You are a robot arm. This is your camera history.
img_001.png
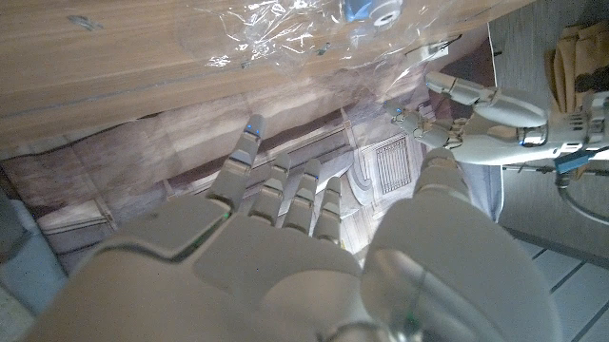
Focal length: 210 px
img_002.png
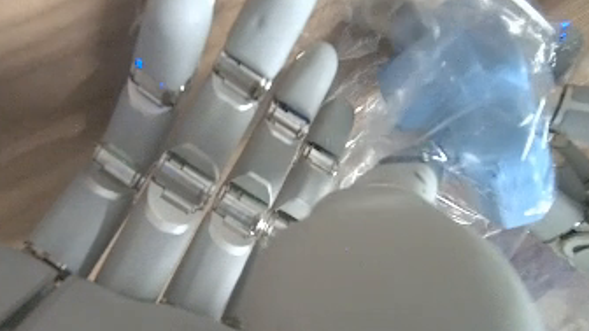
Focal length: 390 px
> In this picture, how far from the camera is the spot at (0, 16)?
Roughly 7.8 cm
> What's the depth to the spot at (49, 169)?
Roughly 11.9 cm
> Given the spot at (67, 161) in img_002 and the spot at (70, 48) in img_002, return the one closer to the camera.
The spot at (70, 48) in img_002
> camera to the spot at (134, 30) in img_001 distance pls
Roughly 20.8 cm
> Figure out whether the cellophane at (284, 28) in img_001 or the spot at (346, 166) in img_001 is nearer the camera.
The cellophane at (284, 28) in img_001
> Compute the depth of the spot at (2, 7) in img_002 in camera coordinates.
Roughly 7.7 cm
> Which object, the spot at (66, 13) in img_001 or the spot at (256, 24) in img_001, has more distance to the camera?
The spot at (256, 24) in img_001
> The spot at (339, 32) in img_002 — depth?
Roughly 14.6 cm
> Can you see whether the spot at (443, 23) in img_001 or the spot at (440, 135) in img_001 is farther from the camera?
The spot at (443, 23) in img_001
